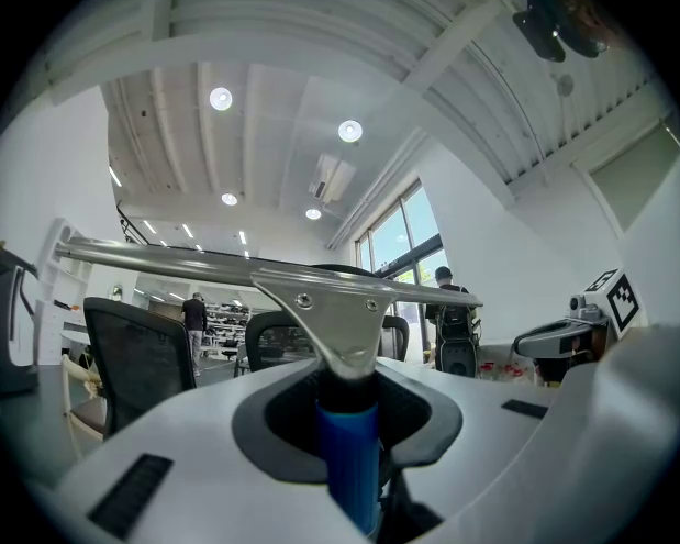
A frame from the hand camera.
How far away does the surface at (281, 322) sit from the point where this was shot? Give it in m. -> Around 0.39 m.
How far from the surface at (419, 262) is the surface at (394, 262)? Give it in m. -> Around 0.70 m.
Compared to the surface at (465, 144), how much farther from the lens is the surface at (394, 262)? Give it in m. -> Around 3.07 m.
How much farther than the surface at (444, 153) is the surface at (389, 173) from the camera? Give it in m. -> Around 1.19 m.
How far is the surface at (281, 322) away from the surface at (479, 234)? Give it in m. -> Around 2.78 m.
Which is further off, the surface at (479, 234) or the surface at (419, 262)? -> The surface at (419, 262).
